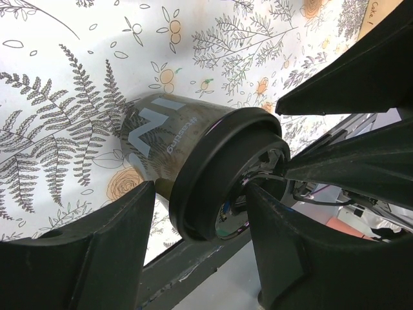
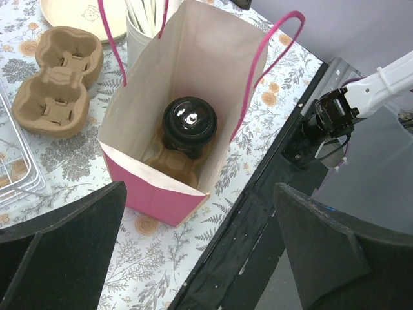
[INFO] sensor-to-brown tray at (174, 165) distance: 46.6 cm
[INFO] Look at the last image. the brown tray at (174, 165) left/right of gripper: left
